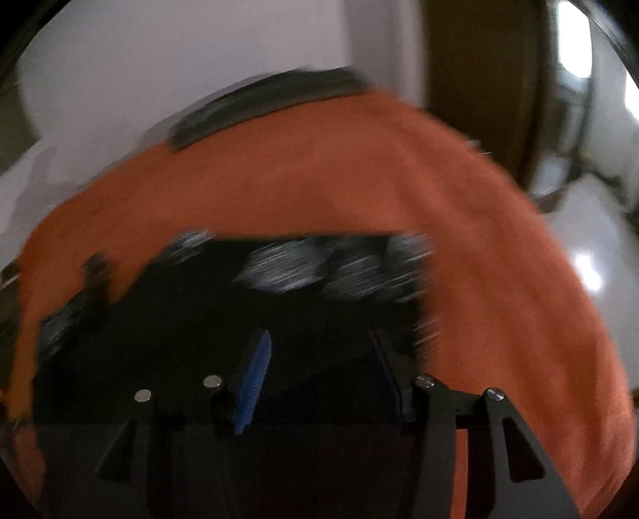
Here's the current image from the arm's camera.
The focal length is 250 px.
Tell me how far into the scene the point at <247, 226> sits, measured from the camera.
30.5 centimetres
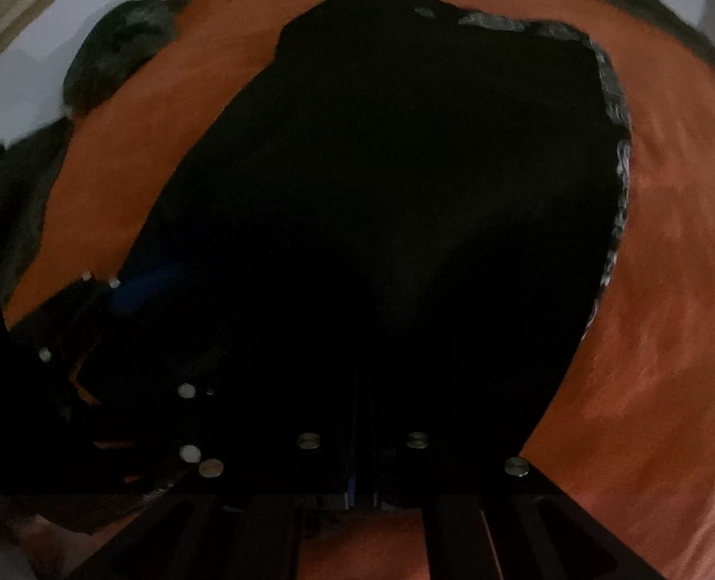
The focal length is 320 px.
Tell me how far into the scene the point at <334, 497> sits, measured from the camera.
6.0 centimetres
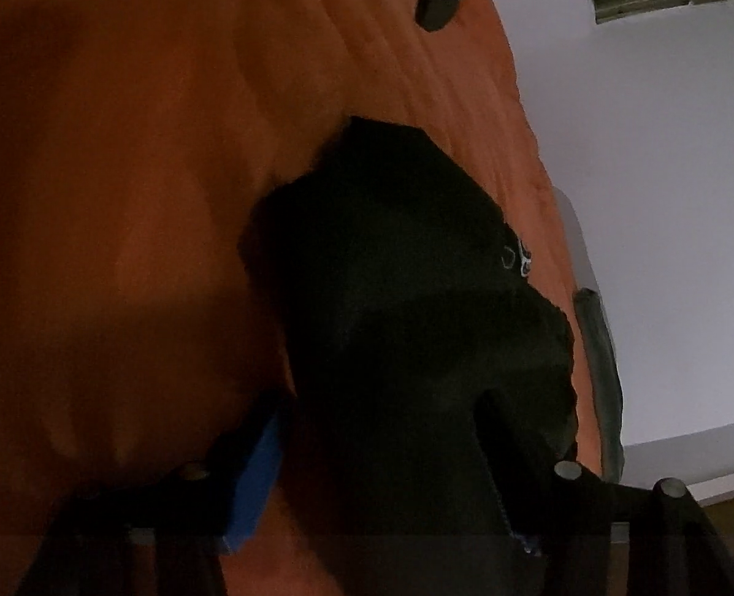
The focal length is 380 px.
Tell me how far into the scene the point at <620, 203> sits, measured from the camera.
101.0 centimetres
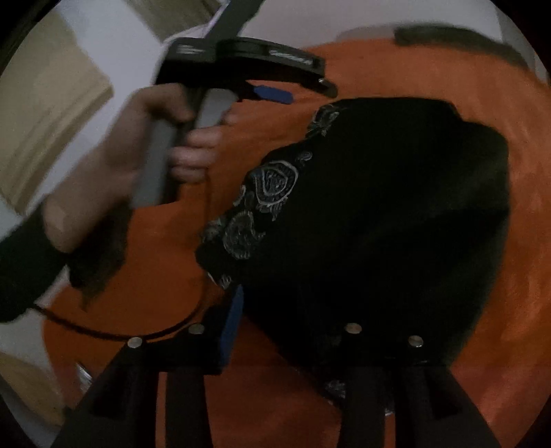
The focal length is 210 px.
Tell me how far into the scene the point at <339, 336> sits, measured from the camera.
7.5 centimetres
